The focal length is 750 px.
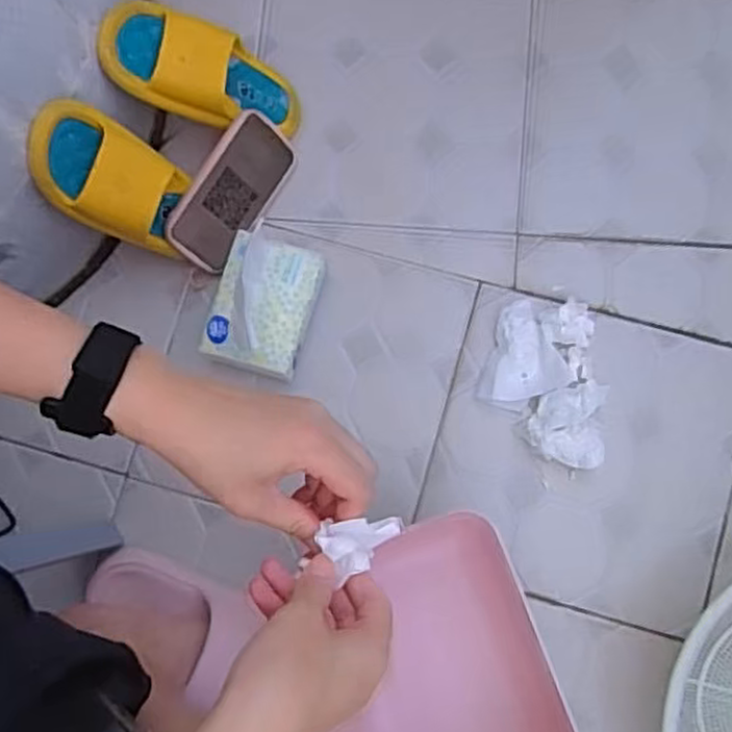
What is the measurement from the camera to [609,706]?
68.9 centimetres

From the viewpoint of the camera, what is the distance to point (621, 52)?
2.754 ft

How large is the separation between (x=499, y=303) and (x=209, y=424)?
0.453 meters

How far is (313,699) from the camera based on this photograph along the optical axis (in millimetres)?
320

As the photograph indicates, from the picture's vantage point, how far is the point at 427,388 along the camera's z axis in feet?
2.553

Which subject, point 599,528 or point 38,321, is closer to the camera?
point 38,321

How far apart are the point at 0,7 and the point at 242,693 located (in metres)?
0.533

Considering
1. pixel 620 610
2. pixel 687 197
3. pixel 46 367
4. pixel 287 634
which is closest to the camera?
pixel 287 634

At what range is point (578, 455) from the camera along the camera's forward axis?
724 millimetres

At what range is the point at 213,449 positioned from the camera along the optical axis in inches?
15.57

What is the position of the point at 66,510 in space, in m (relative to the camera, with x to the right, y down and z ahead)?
(-0.312, 0.152, 0.796)

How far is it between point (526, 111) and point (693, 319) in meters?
0.292

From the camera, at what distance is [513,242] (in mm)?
805

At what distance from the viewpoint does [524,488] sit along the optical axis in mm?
743

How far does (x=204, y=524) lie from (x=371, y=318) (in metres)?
0.277

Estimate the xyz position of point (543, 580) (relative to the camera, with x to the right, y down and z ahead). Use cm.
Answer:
(17.7, 21.4, 72.3)

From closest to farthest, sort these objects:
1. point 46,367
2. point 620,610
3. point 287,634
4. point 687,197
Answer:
point 287,634 → point 46,367 → point 620,610 → point 687,197

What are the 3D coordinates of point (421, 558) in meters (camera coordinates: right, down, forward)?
(0.055, 0.192, 0.731)

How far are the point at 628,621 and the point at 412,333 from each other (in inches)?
14.36

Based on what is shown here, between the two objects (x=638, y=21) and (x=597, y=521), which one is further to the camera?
(x=638, y=21)

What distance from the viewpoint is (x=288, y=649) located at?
33.3 centimetres

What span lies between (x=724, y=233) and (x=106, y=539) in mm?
715
